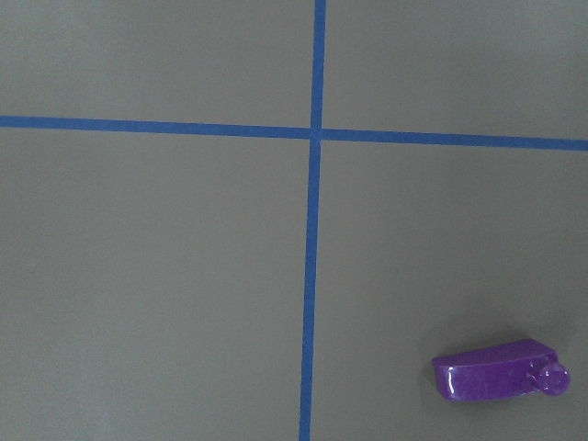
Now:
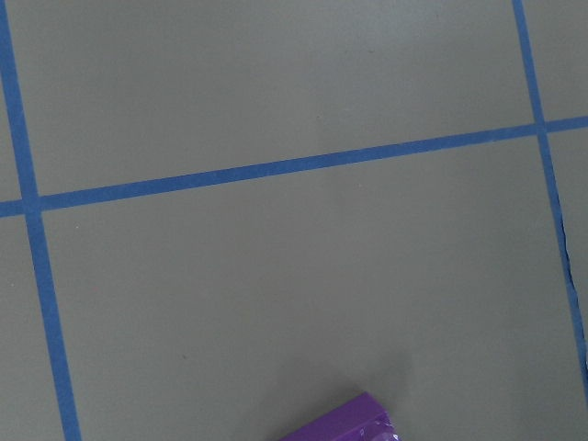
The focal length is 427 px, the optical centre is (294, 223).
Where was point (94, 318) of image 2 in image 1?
[341, 226]
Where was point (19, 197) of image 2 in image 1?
[309, 126]
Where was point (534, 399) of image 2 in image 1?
out of view
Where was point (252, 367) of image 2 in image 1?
[446, 292]
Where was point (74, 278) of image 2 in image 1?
[333, 194]
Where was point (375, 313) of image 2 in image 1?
[554, 277]
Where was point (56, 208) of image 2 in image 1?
[331, 139]
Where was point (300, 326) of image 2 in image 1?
[490, 271]
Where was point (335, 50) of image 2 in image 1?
[570, 52]
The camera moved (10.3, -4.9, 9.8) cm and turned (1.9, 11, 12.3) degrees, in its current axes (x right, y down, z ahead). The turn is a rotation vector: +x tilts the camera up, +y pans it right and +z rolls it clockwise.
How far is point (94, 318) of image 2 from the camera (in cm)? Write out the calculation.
In image 1: (341, 226)
Lens distortion: small
Corrected for the turn = (341, 226) rotated by (-1.9, -11, -12.3) degrees = (260, 239)
Parallax in x = 260 - 94 = 166 px
Pixels from centre = 260 - 294 = -34 px
Depth = (focal length * move right - pixels from centre * move ahead) / parallax = (427 * 10.3 - (-34) * 9.8) / 166 = (4398.1 - (-333.2)) / 166 = 4731.3 / 166 = 28.5 cm
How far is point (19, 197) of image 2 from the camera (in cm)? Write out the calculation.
In image 1: (309, 126)
Lens distortion: small
Corrected for the turn = (309, 126) rotated by (-1.9, -11, -12.3) degrees = (207, 147)
Parallax in x = 207 - 19 = 188 px
Pixels from centre = 207 - 294 = -87 px
Depth = (focal length * move right - pixels from centre * move ahead) / parallax = (427 * 10.3 - (-87) * 9.8) / 188 = (4398.1 - (-852.6)) / 188 = 5250.7 / 188 = 27.9 cm
